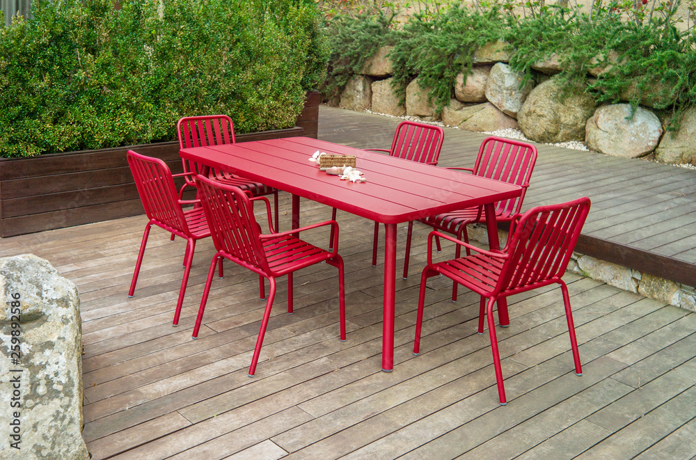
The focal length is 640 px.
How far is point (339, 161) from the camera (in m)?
3.459
